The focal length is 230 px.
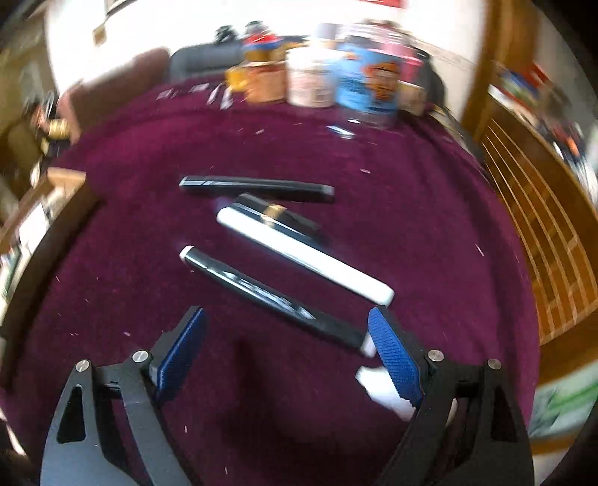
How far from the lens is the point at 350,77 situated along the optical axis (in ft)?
0.84

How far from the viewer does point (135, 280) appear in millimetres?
160

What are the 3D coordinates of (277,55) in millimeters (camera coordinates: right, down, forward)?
(-17, -318, 288)

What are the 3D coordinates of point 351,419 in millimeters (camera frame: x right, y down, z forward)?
(39, 105, 105)

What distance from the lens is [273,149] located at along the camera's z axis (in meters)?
0.26

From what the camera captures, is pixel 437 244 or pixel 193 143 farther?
pixel 193 143

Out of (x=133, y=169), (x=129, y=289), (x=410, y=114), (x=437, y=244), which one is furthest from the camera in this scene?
(x=410, y=114)

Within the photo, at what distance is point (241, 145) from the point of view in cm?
27.0

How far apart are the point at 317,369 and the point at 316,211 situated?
0.13m

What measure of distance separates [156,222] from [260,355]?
157 mm

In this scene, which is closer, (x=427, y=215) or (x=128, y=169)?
(x=427, y=215)

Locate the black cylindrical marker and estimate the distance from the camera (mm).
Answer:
(269, 295), 139 mm

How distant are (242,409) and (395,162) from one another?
0.29 meters

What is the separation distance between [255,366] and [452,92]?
5.783 feet

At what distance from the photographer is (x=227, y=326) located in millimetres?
142

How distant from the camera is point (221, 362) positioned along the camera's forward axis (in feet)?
0.42

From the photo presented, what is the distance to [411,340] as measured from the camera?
7.7 centimetres

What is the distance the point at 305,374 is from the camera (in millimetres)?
125
